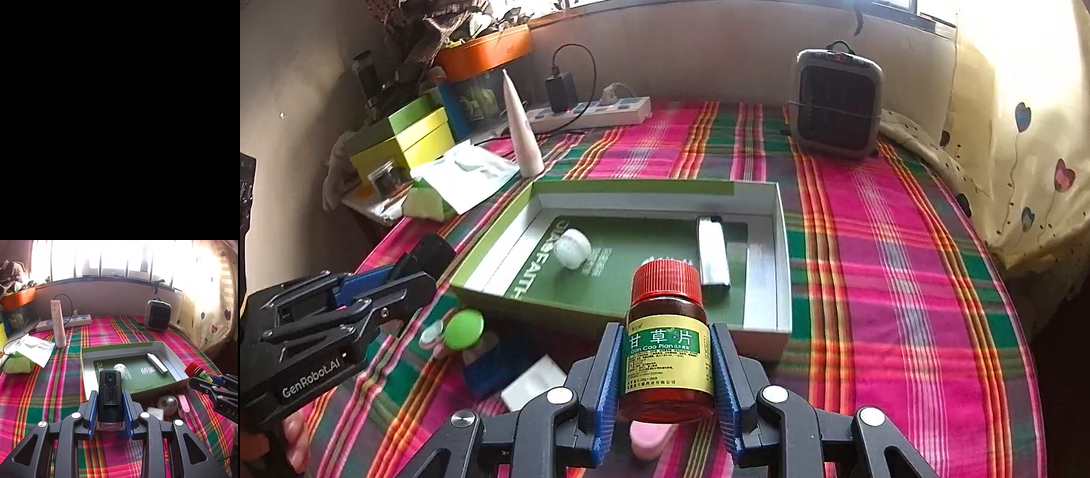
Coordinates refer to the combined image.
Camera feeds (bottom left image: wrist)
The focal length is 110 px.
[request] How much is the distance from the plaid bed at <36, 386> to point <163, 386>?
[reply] 26.9 cm
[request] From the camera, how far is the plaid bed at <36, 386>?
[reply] 19.7 cm
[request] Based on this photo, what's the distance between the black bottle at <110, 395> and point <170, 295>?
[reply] 70.5 cm
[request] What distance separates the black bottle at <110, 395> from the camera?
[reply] 10.5 cm
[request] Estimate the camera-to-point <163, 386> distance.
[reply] 19.7 cm
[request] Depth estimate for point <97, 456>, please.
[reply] 11.9 cm
